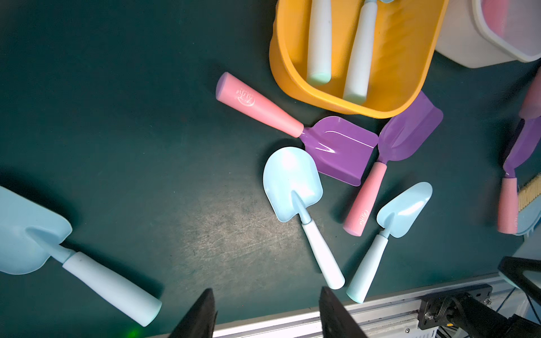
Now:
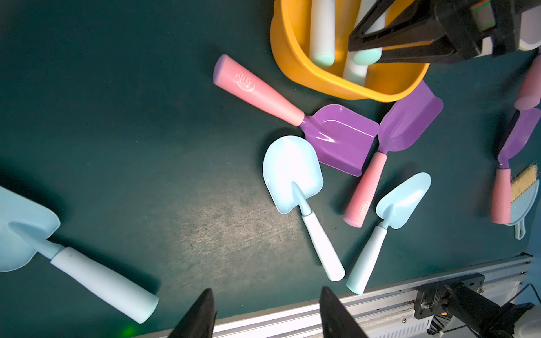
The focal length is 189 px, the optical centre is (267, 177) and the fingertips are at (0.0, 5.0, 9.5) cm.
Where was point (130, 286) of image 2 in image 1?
[136, 290]
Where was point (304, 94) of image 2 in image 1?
[303, 107]
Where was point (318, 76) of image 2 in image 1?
[314, 96]
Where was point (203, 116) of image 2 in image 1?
[206, 128]
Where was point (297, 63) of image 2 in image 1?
[294, 83]
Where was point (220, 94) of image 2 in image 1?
[222, 107]
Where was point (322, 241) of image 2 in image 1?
[322, 249]
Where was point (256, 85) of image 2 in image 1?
[256, 100]
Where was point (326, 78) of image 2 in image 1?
[322, 95]
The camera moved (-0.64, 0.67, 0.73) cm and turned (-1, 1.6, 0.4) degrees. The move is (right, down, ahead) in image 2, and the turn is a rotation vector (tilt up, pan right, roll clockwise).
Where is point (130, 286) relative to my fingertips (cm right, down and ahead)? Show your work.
Match in image 1: (136, 290)
Lens distortion: small
Without the rotation = (136, 290) rotated by (1, -1.6, -0.4) degrees = (130, 289)
Parallax in y = 289 - 286 = 3 px, too small to triangulate
Depth: about 19.9 cm
Right of the camera: about -14.5 cm
Down from the camera: about 10.7 cm
Offset = (right, down, depth) - fingertips = (-14.5, 10.7, 19.9) - (0.0, 5.0, 9.5) = (-14.5, 5.7, 10.4) cm
Between the fingers? no
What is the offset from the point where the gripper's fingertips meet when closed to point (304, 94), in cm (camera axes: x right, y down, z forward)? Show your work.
Match in image 1: (303, 107)
Lens distortion: small
Without the rotation = (303, 107) rotated by (1, -1.6, -0.4) degrees = (297, 103)
Parallax in y = 103 - 94 = 9 px, too small to triangulate
Depth: about 22.4 cm
Right of the camera: about 4.3 cm
Down from the camera: about -9.2 cm
Offset = (right, down, depth) - fingertips = (4.3, -9.2, 22.4) - (0.0, 5.0, 9.5) = (4.3, -14.2, 12.9) cm
Between the fingers? no
